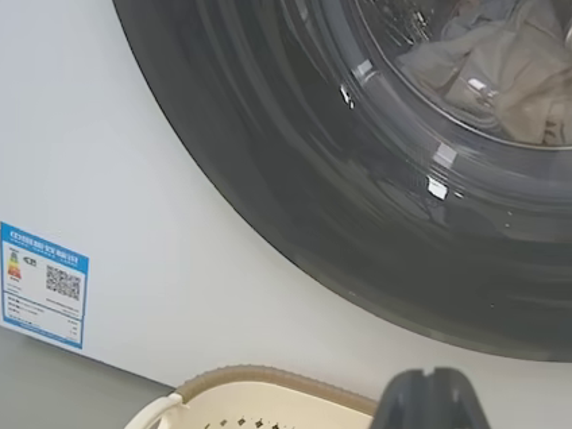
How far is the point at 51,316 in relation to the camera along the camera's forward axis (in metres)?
0.548

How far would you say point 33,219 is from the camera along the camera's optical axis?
1.633 feet

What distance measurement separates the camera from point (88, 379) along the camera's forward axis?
22.67 inches

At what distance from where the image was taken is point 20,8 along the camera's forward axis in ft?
1.355

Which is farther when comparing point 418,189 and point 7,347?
point 7,347

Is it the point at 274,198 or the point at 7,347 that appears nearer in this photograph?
the point at 274,198

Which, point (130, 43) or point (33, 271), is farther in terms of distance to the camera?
point (33, 271)

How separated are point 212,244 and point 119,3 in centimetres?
16.4

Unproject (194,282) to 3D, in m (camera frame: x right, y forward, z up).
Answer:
(-0.062, 0.491, -0.049)

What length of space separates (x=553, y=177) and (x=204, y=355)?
0.296 metres

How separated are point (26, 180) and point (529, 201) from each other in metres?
0.326

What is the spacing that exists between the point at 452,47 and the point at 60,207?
0.289 m

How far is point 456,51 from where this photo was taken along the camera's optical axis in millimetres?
470

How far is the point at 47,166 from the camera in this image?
1.537ft

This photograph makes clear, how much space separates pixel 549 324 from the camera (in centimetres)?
37.1

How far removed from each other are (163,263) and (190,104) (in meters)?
0.146

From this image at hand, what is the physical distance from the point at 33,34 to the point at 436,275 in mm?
266

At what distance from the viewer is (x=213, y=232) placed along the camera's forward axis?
1.514 feet

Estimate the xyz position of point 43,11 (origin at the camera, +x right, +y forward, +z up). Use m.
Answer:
(-0.129, 0.409, 0.110)

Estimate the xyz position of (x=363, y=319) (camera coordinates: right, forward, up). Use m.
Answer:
(0.054, 0.470, -0.075)

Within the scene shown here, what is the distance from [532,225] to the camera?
0.381 metres
